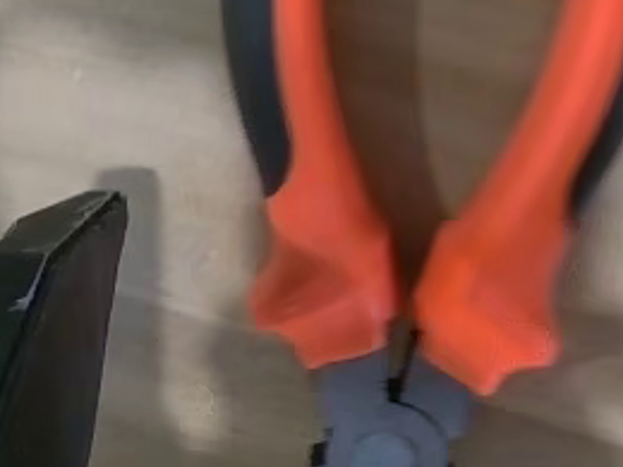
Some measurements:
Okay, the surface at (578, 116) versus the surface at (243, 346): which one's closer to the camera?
the surface at (578, 116)
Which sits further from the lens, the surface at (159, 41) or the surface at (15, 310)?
the surface at (159, 41)
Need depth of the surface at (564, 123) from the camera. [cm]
11.9cm
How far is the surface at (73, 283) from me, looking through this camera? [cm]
10.8cm
